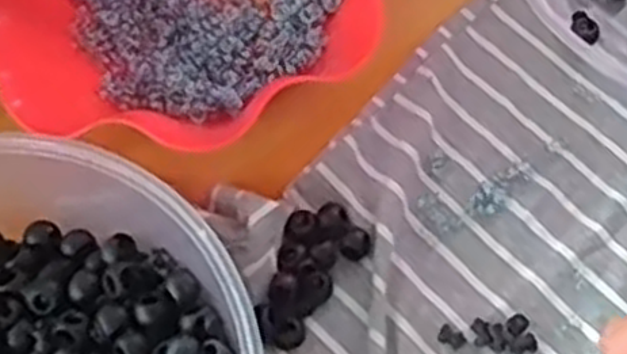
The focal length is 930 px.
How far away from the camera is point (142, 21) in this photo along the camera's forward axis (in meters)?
0.522

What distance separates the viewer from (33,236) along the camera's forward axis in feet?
1.412

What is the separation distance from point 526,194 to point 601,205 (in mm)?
38

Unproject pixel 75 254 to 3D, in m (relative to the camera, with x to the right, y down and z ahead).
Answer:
(-0.104, 0.033, 0.429)

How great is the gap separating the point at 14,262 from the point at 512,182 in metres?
0.234

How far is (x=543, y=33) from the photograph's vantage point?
0.495 meters

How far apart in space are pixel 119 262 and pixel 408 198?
0.141 metres

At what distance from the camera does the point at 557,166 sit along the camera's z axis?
46.4 cm

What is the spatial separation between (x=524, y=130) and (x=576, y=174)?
0.113ft

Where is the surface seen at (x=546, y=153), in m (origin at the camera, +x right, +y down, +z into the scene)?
(0.119, -0.012, 0.467)

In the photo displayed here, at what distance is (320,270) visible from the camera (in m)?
0.444

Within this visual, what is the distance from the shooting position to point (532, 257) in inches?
17.54

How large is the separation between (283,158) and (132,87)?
0.282ft

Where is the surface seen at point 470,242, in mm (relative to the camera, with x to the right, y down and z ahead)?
(77, 32, 454)

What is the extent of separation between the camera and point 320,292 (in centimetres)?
44.2

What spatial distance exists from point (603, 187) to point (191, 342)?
0.213 metres

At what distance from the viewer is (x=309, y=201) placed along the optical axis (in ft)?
1.541

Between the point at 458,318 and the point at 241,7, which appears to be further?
the point at 241,7

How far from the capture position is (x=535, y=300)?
0.437m
